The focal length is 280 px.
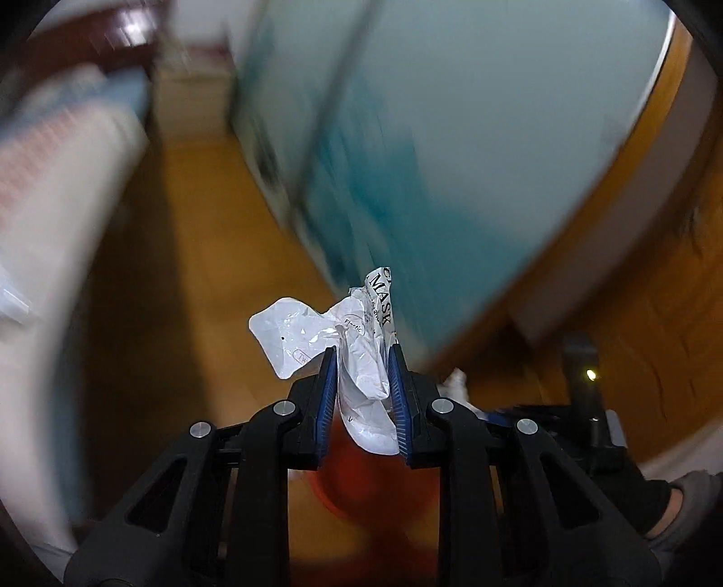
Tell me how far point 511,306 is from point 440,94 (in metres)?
0.470

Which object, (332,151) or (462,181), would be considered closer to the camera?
(462,181)

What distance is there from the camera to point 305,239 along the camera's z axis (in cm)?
105.3

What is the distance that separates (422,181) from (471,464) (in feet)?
1.990

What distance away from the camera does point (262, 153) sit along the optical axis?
3.821 feet

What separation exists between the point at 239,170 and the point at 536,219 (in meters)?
1.437

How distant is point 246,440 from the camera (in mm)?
61

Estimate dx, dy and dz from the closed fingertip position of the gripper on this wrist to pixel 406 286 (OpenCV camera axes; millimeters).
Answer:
(113, -44, 572)

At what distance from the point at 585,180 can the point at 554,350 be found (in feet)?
2.936

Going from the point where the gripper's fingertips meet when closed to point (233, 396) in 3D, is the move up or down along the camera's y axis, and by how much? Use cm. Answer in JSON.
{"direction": "down", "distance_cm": 24.8}

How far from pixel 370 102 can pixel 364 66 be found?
0.125 meters

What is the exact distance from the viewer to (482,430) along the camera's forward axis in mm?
63

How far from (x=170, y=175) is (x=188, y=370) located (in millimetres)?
1068

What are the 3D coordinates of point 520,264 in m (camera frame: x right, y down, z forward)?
(0.292, -0.047, 0.453)

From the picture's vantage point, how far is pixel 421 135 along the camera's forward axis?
1.770ft

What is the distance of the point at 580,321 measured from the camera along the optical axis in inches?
33.47

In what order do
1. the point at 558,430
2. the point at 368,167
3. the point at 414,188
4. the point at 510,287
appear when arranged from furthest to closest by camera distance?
the point at 368,167 → the point at 414,188 → the point at 510,287 → the point at 558,430

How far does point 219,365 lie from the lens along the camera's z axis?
0.682 m

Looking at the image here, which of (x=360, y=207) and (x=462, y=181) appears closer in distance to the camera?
(x=462, y=181)

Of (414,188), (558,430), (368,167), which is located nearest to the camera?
(558,430)

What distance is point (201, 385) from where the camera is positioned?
0.624 metres

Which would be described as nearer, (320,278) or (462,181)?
(462,181)

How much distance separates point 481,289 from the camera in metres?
0.537

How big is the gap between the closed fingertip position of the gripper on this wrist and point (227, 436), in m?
0.076

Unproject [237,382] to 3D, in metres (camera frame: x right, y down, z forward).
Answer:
(-0.342, 0.251, 0.675)

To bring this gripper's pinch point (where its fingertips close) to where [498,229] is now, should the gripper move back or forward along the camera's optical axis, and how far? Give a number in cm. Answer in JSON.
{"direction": "forward", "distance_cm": 34.1}

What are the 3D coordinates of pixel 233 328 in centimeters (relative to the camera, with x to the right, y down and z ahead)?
(-38.8, 11.6, 77.2)
